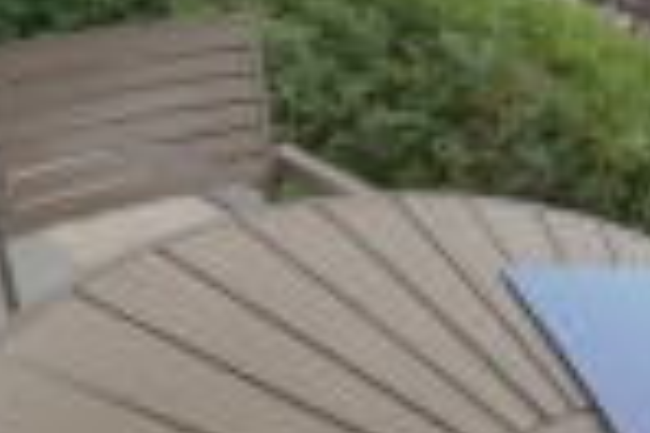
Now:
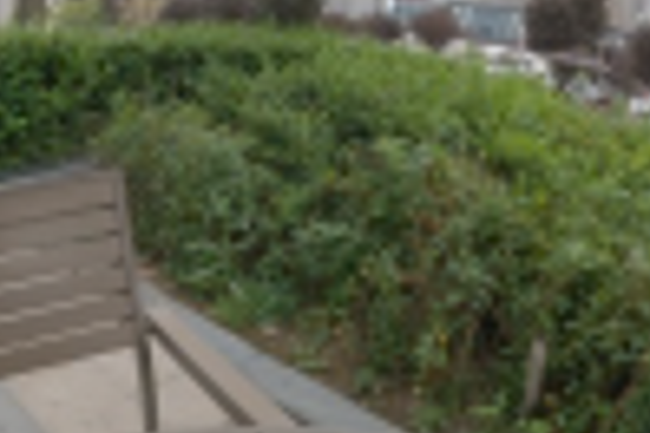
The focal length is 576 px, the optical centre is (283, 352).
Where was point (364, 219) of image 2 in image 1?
[430, 107]
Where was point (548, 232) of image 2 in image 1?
[605, 128]
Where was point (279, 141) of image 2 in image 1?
[338, 35]
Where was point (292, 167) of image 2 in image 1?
[352, 60]
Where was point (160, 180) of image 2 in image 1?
hidden
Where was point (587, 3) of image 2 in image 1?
out of view
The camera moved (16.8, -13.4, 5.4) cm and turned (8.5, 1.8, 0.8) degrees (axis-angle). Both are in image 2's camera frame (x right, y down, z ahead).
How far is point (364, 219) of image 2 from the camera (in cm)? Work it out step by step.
Same point in image 1: (430, 107)
Lens distortion: too large to triangulate
Estimated depth ≈ 197.5 cm
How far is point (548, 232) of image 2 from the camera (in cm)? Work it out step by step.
Same point in image 1: (605, 128)
Lens distortion: too large to triangulate
Estimated depth ≈ 154.8 cm
